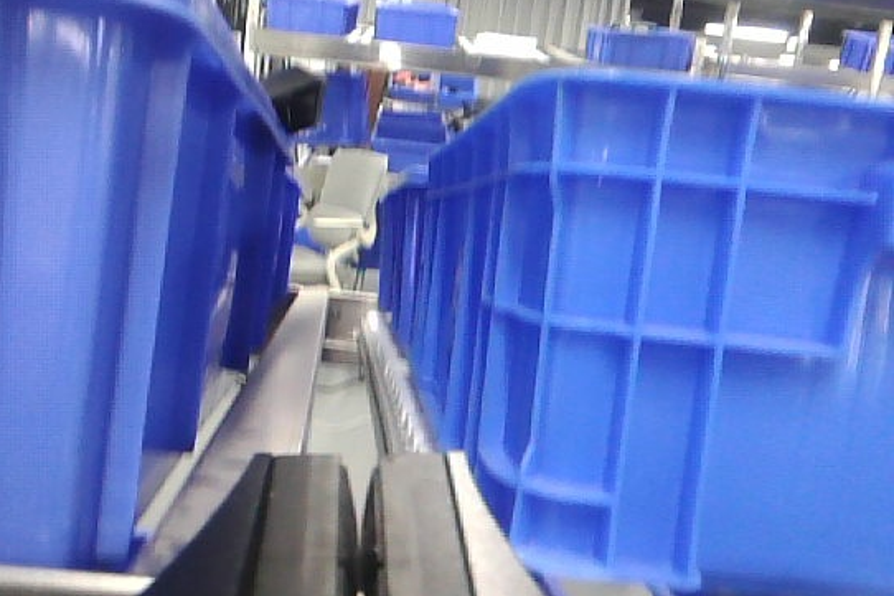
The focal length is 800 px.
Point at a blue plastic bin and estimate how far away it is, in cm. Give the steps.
Pixel: (654, 344)
Opposite edges: (652, 75), (652, 581)
Span in pixels = 581 − 75 = 506 px
Physical span ≈ 15.3 cm
Depth = focal length × physical span / span in pixels = 800 × 15.3 / 506 = 24.2 cm
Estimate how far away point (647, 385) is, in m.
0.24
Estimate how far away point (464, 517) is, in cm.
9.1
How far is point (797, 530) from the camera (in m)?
0.26
